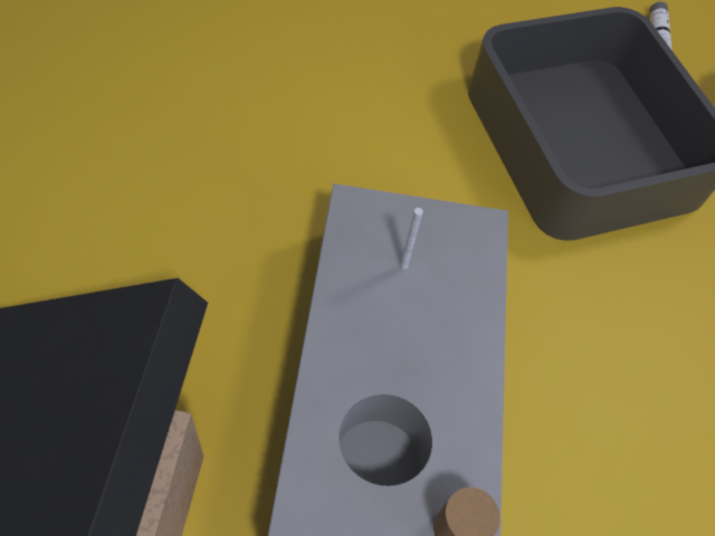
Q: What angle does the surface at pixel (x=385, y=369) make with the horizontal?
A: about 0°
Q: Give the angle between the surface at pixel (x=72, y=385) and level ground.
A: about 33°
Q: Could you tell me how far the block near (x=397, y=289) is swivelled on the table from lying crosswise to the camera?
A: about 83°
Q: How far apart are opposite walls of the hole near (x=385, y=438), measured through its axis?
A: about 2 inches
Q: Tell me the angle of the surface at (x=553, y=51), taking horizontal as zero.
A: about 90°
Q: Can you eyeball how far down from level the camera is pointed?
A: about 58°
